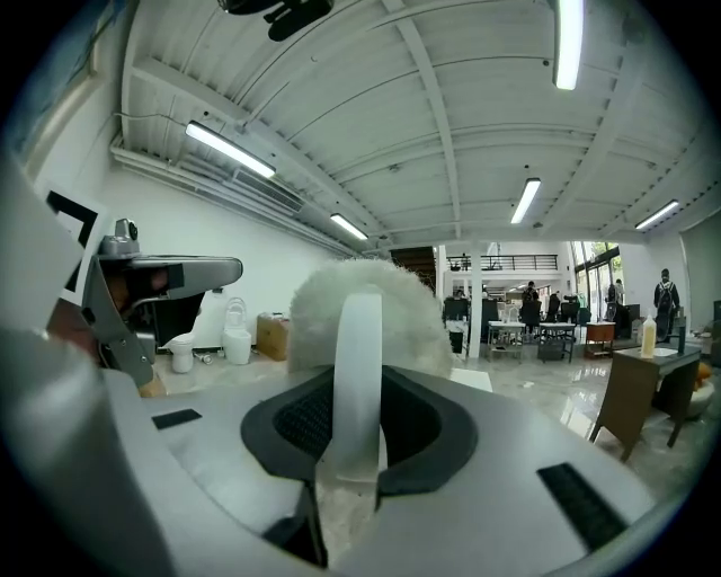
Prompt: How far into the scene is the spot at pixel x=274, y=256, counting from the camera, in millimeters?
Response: about 3350 mm

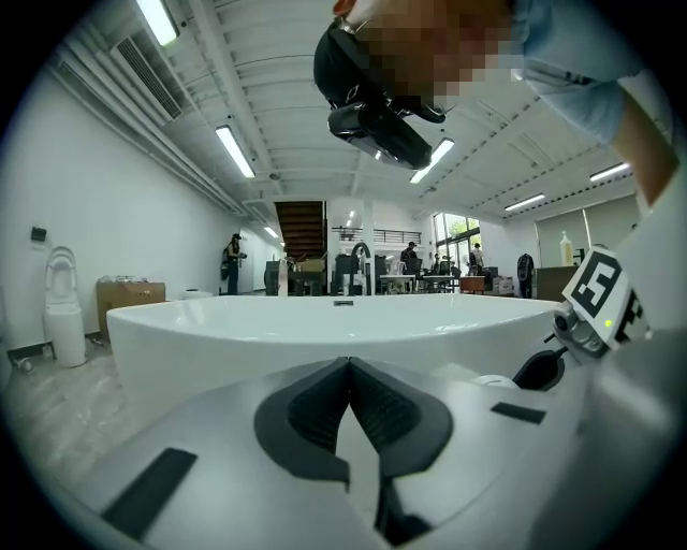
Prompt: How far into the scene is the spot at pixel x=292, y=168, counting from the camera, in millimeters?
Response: about 2638 mm

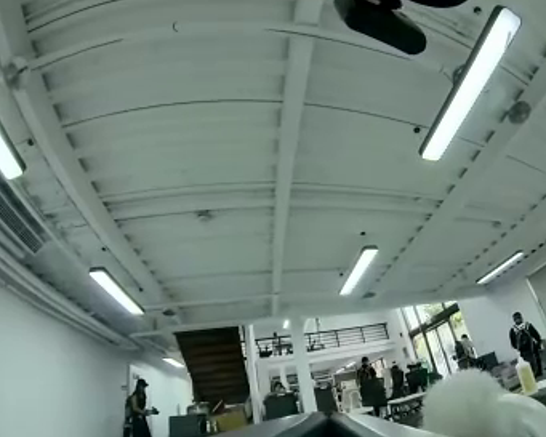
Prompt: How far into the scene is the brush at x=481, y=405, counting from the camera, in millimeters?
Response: about 93 mm

